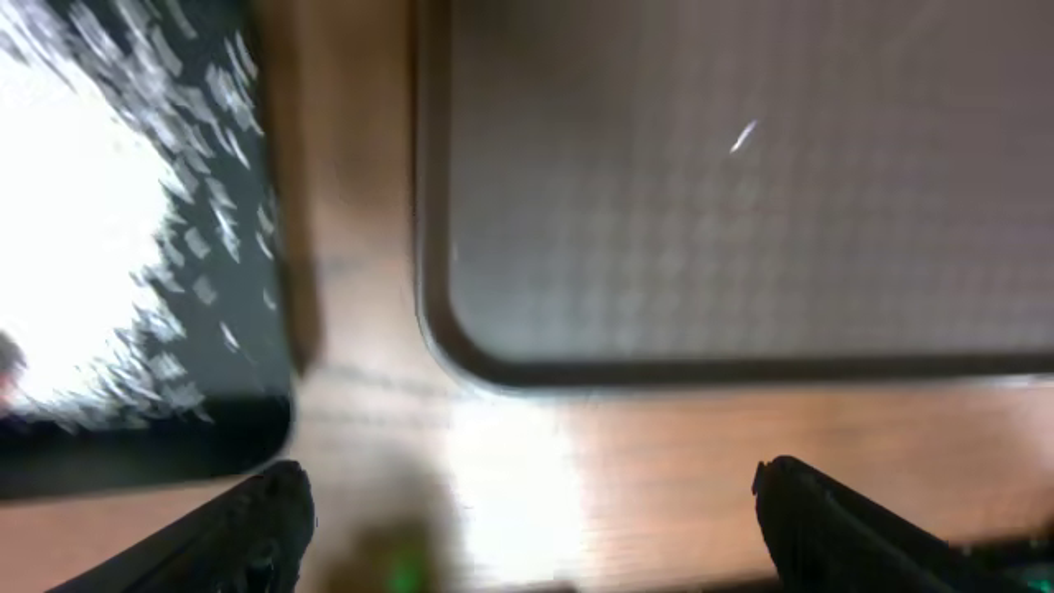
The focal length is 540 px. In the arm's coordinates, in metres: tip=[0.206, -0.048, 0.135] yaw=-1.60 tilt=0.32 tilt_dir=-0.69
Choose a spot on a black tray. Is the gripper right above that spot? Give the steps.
Black tray: pixel (736, 180)
Spot straight below the gripper: (462, 305)
Offset right in the picture ≈ 0.129 m
Offset up in the picture ≈ 0.057 m
Picture right, in the arm's axes = (cos(yaw), sin(yaw)) = (cos(-1.60), sin(-1.60)) = (-0.029, -1.000)
Picture up, in the arm's axes = (-sin(yaw), cos(yaw)) = (1.000, -0.029)
Move = offset right × picture right + offset up × picture up = 0.129 × (-0.029, -1.000) + 0.057 × (1.000, -0.029) = (0.053, -0.131) m
New position = tip + move = (0.206, -0.048) + (0.053, -0.131) = (0.259, -0.179) m
Distance to move = √(0.053² + (-0.131)²) = 0.141 m
Lined up (within 0.02 m)? 0.141 ≥ 0.02, so no
